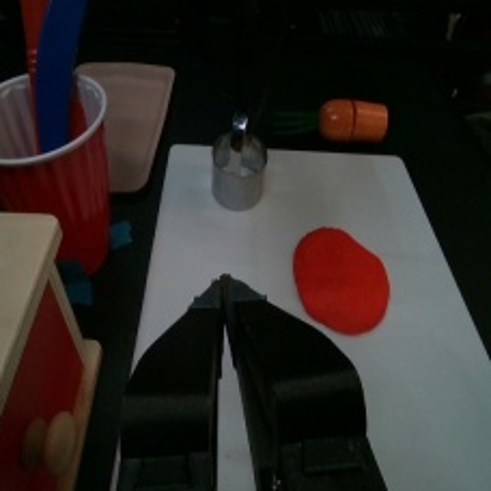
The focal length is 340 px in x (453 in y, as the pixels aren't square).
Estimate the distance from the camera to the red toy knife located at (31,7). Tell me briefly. Somewhere near 25 centimetres.
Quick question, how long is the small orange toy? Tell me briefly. Maybe 8 centimetres.
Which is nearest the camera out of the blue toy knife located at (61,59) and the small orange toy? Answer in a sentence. I'd say the blue toy knife.
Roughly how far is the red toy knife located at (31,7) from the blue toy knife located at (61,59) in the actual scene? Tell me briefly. Roughly 4 centimetres in a straight line.
